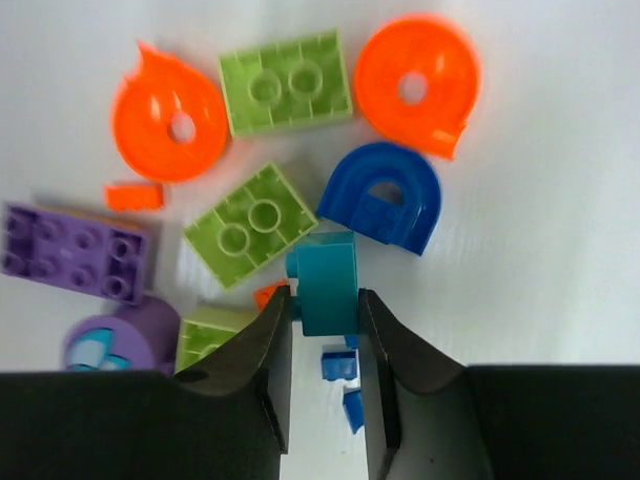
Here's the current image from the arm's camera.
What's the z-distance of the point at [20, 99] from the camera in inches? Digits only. 7.5
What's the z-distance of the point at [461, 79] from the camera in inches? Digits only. 6.2
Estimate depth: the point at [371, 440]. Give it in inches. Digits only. 4.1
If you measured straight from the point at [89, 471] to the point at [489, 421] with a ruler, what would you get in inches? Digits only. 1.3
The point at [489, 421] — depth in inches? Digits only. 1.4
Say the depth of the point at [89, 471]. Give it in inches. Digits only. 1.2
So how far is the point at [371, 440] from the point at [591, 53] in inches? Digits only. 6.8
